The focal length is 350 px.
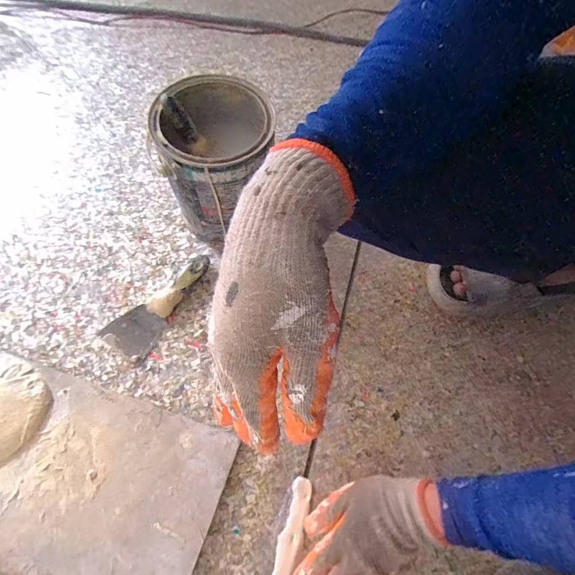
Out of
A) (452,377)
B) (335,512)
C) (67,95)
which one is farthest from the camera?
(67,95)

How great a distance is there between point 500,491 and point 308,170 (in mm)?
351

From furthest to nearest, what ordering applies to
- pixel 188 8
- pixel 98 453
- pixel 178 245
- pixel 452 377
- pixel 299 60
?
1. pixel 188 8
2. pixel 299 60
3. pixel 178 245
4. pixel 452 377
5. pixel 98 453

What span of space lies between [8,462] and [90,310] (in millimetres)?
215

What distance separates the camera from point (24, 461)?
43.8 cm

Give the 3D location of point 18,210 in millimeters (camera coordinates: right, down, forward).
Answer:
(-461, -131, 594)

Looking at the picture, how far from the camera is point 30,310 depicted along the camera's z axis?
0.530 m

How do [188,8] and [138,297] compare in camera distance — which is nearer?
[138,297]

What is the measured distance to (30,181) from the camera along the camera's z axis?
0.615 metres

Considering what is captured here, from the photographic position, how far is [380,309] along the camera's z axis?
0.564m

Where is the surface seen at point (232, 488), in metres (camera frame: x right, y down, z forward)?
(-0.072, 0.261, 0.451)

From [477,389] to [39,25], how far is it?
118.0 centimetres

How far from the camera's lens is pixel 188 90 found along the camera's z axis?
468mm

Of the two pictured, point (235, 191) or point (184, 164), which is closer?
point (184, 164)

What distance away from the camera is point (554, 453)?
19.17 inches

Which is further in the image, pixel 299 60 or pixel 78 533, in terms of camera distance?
pixel 299 60

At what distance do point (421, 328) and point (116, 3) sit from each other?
1029 mm

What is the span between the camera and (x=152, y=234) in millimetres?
596

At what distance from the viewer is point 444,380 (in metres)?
0.523

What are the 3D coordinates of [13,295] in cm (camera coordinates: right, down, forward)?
(-42.7, 1.3, 54.0)

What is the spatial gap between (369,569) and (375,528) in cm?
4.7

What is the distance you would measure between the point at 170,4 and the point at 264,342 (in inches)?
40.56

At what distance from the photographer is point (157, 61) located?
30.43 inches
